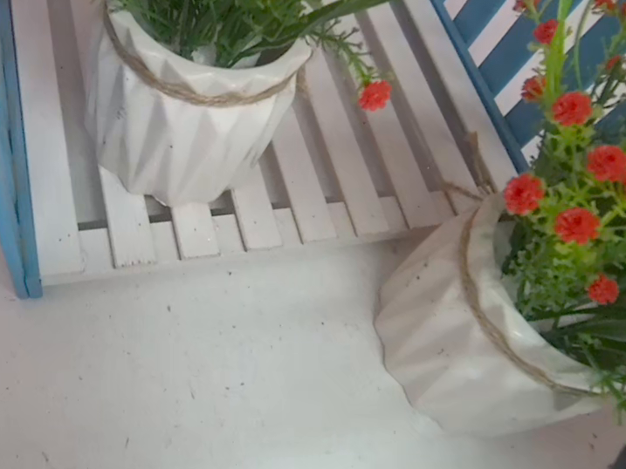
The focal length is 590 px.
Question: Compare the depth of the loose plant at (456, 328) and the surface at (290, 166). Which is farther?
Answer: surface at (290, 166)

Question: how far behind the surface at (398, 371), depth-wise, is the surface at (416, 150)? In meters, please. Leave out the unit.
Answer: 0.064

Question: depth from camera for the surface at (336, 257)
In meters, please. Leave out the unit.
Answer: 0.320

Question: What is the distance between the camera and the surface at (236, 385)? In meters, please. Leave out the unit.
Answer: 0.266

